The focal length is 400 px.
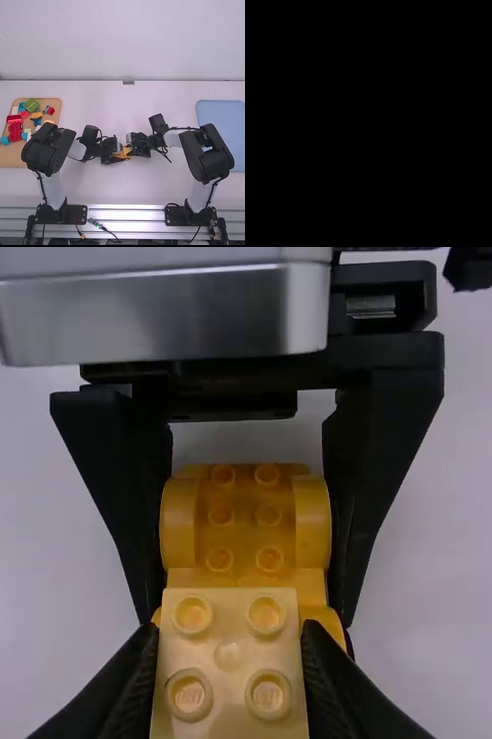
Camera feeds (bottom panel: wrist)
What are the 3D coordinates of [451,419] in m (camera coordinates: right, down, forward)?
(0.096, -0.034, 0.191)

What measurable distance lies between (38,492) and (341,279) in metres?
0.15

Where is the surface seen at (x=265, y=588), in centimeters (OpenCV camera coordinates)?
(0.5, 2.3, 9.7)

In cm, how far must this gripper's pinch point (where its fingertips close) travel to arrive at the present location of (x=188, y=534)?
3.9

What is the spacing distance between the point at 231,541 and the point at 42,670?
81 mm

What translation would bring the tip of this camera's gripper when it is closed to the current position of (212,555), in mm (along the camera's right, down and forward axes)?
(-7, -16, 30)

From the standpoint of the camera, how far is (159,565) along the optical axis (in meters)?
0.13

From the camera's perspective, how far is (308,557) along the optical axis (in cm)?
12.3

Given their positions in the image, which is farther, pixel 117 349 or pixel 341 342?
pixel 341 342

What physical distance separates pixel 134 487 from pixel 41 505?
0.08m

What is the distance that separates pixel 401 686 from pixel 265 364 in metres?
0.11

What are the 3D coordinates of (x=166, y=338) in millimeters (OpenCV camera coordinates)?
(-13, -26, 68)

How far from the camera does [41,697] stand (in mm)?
131

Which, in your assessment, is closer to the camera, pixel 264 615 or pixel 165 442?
pixel 264 615

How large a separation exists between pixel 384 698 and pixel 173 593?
53 millimetres

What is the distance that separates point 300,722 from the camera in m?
0.08

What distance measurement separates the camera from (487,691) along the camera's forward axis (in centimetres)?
13.1

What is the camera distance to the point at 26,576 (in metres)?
0.15

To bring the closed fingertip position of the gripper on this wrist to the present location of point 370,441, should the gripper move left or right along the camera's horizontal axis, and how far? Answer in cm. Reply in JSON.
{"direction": "right", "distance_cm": 3.6}

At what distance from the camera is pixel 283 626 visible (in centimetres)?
9.0

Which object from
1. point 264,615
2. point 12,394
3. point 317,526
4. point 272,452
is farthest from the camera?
point 12,394

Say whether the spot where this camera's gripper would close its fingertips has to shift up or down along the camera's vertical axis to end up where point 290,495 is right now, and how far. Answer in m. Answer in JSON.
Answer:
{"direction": "up", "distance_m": 0.035}

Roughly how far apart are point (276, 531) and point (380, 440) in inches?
1.62

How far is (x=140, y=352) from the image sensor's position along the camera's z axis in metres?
0.07

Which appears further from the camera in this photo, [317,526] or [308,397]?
[308,397]

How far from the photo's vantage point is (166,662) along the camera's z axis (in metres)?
0.09

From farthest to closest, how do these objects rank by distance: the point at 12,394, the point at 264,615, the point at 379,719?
the point at 12,394, the point at 264,615, the point at 379,719
